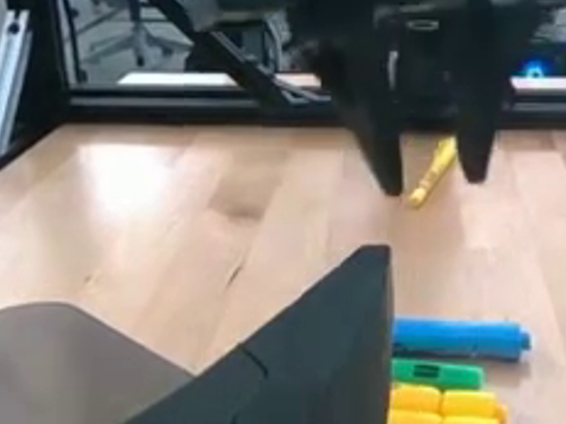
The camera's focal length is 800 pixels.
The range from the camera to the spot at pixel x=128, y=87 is 36.8 inches.
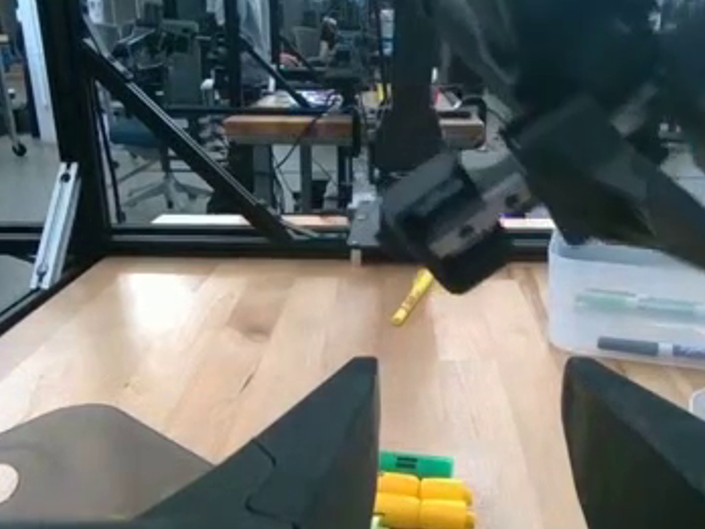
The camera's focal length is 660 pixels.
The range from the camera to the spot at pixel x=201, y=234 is 35.1 inches.
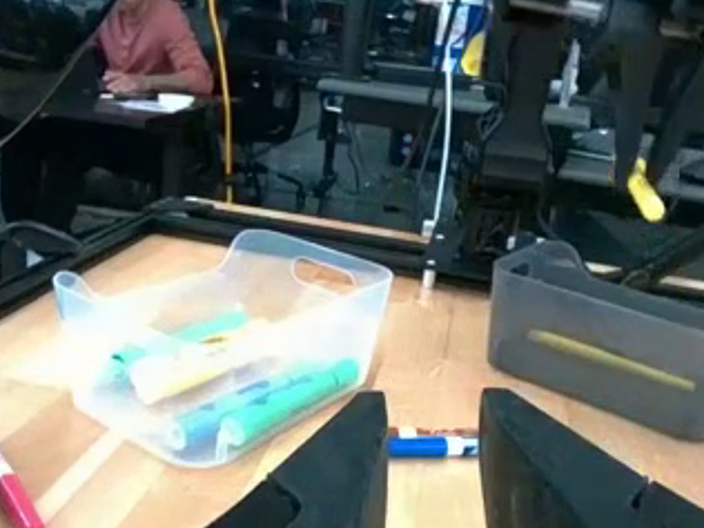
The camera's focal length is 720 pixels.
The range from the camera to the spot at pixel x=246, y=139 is 133.5 inches.
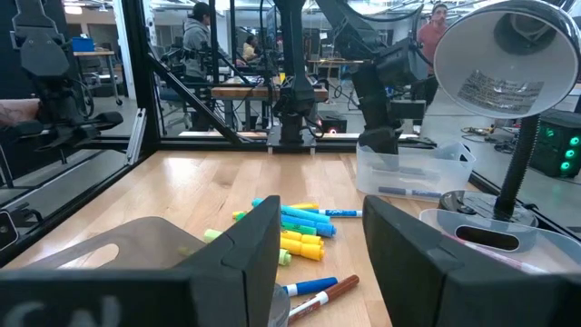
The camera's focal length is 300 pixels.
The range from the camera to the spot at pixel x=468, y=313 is 2.0 inches.
